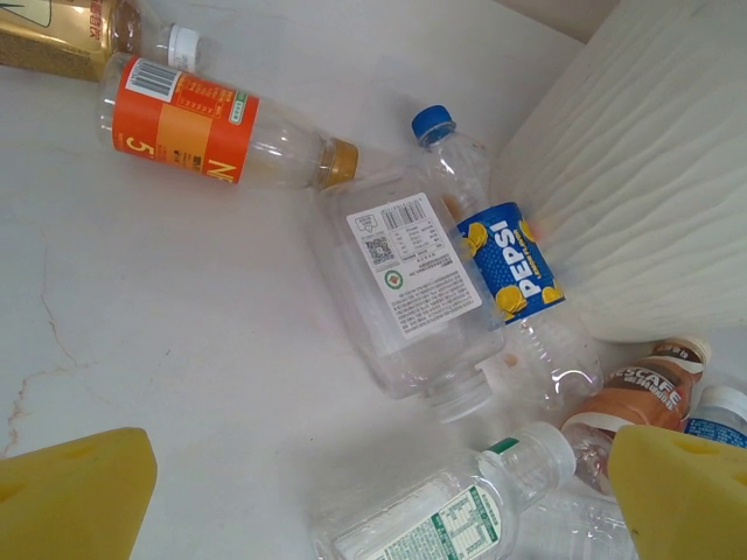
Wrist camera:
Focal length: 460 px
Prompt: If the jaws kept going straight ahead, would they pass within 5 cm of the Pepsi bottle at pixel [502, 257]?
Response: no

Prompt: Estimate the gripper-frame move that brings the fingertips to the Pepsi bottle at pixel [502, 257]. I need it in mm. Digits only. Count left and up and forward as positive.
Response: (-82, -46, 211)

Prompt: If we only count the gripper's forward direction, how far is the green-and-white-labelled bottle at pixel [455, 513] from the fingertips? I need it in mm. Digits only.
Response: 91

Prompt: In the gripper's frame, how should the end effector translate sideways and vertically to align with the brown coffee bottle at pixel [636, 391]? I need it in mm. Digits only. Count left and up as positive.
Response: (-173, -127)

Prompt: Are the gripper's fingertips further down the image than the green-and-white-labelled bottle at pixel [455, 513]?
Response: no

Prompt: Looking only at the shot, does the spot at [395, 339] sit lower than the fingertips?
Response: no

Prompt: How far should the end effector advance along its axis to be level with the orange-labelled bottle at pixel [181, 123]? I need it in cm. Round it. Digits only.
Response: 21

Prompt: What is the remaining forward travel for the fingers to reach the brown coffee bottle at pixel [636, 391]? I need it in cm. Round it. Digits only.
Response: 17

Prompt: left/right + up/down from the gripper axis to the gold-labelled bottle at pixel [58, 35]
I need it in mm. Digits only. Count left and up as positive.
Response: (189, 85)

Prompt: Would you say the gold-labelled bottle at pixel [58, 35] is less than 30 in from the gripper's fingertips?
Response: yes

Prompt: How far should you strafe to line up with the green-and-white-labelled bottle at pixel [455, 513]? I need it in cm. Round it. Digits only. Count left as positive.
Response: -4

